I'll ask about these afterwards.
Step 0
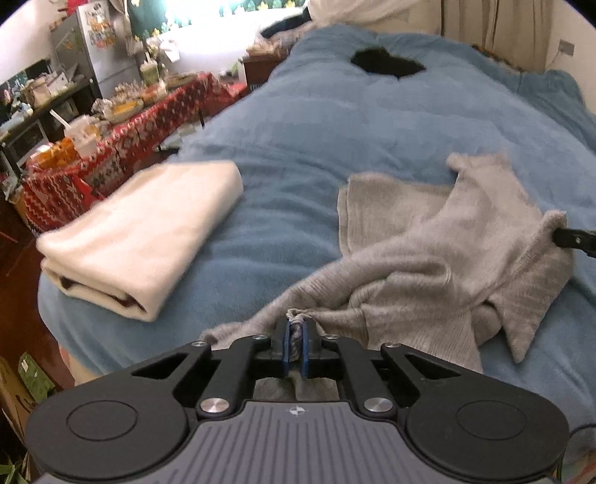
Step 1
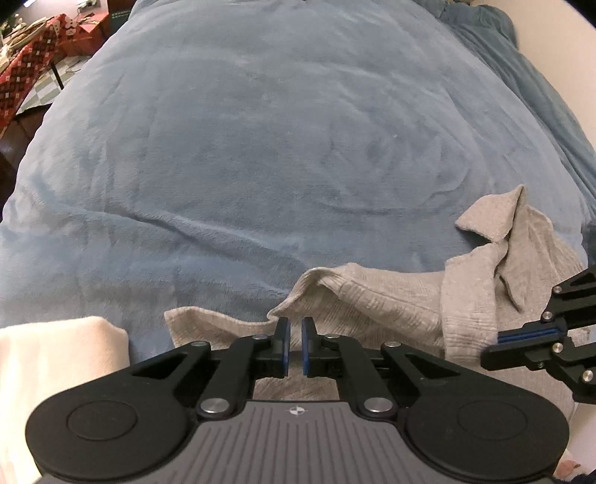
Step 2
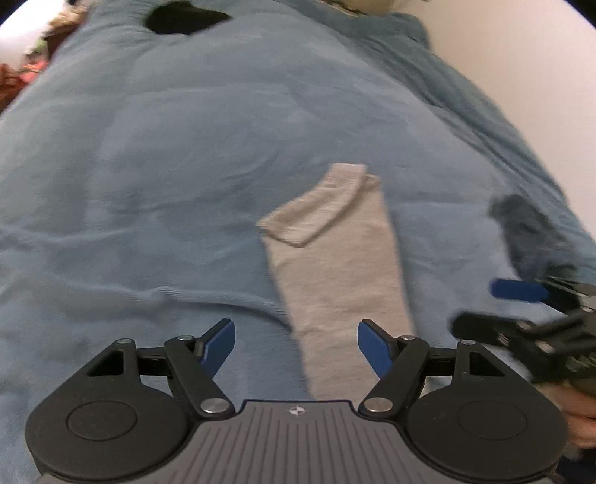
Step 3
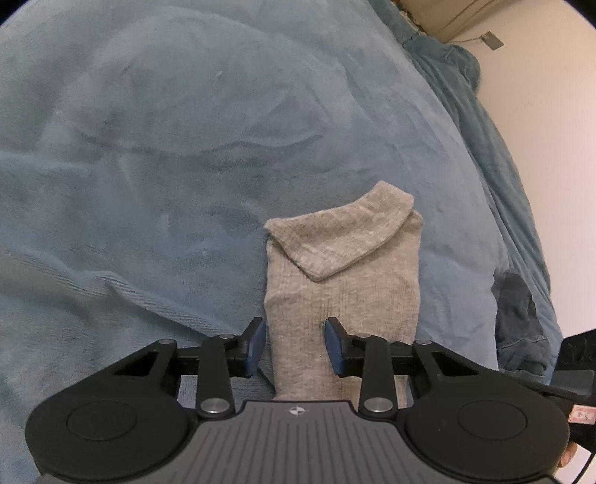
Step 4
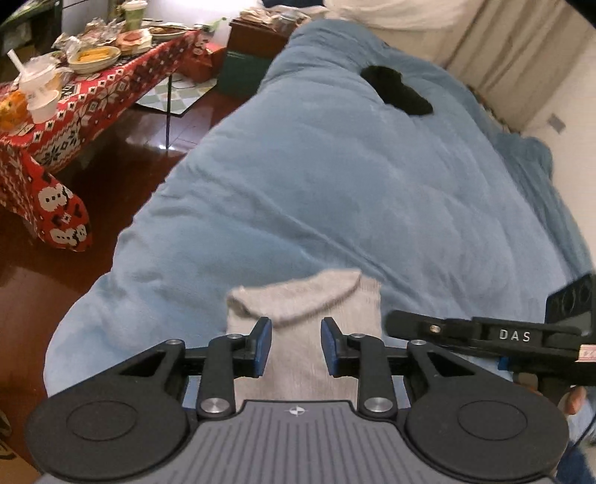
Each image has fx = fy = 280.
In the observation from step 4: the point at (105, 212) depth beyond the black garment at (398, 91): 13.2 centimeters.
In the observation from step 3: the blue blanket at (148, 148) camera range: 16.4 centimeters.
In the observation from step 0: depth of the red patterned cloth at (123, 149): 77.0 centimeters.
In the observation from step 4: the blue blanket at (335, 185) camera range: 41.0 centimeters.
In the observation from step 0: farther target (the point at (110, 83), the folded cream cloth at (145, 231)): The point at (110, 83).
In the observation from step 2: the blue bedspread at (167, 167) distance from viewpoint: 28.0 centimeters.
